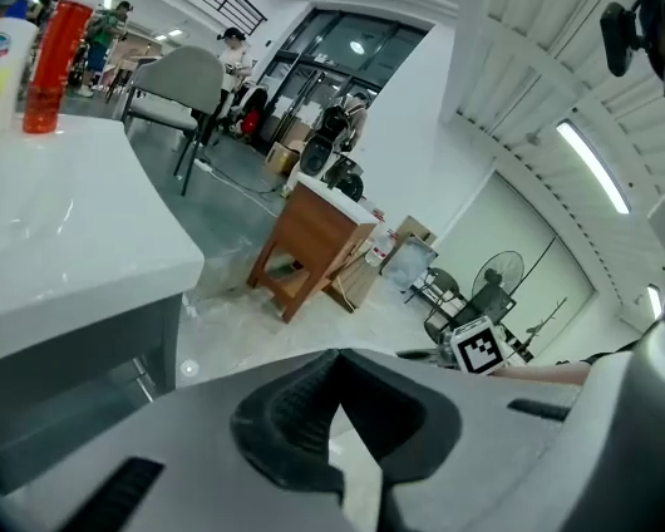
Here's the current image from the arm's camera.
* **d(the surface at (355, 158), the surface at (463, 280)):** 2.9 m.
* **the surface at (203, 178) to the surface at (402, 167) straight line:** 2.9 m.
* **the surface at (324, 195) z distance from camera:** 0.9 m.
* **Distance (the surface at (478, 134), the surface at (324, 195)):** 3.3 m.
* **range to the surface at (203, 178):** 1.3 m.
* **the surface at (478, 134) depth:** 2.2 m.
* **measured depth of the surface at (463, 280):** 2.9 m.
